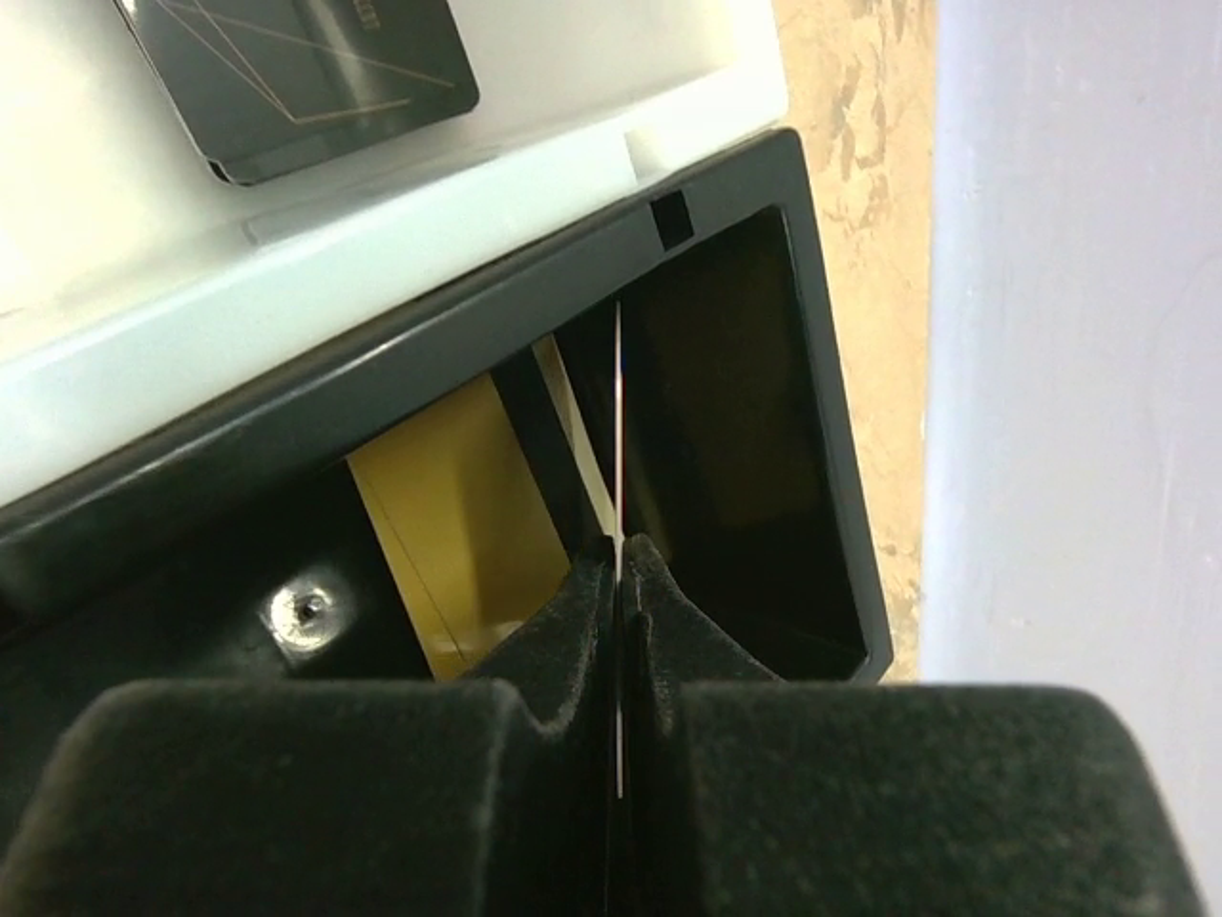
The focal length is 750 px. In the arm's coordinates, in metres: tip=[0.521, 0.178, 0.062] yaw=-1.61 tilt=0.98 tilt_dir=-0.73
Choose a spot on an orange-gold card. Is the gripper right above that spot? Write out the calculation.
Orange-gold card: pixel (449, 526)
Where the gripper would land: (506, 513)
Error right in the image ≈ -0.015 m
Error up in the image ≈ -0.001 m
Image right, in the arm's axes = (cos(yaw), sin(yaw)) = (cos(-1.61), sin(-1.61)) = (-0.039, -0.999)
Image up, in the arm's axes = (-sin(yaw), cos(yaw)) = (0.999, -0.039)
Move = error right * image right + error up * image up = -0.015 * (-0.039, -0.999) + (-0.001) * (0.999, -0.039) = (0.000, 0.015) m
New position = tip + move = (0.521, 0.178) + (0.000, 0.015) = (0.521, 0.193) m
Length of the move = sqrt(0.000^2 + 0.015^2) = 0.015 m
Lined up (within 0.02 m)? 0.015 < 0.02, so yes
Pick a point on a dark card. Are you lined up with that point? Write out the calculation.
Dark card: pixel (306, 58)
Where the gripper would land: (506, 513)
Error right in the image ≈ -0.041 m
Error up in the image ≈ 0.090 m
Image right, in the arm's axes = (cos(yaw), sin(yaw)) = (cos(-1.61), sin(-1.61)) = (-0.039, -0.999)
Image up, in the arm's axes = (-sin(yaw), cos(yaw)) = (0.999, -0.039)
Move = error right * image right + error up * image up = -0.041 * (-0.039, -0.999) + 0.090 * (0.999, -0.039) = (0.092, 0.037) m
New position = tip + move = (0.521, 0.178) + (0.092, 0.037) = (0.613, 0.215) m
Length of the move = sqrt(0.092^2 + 0.037^2) = 0.099 m
Lined up (within 0.02 m)? 0.099 >= 0.02, so no
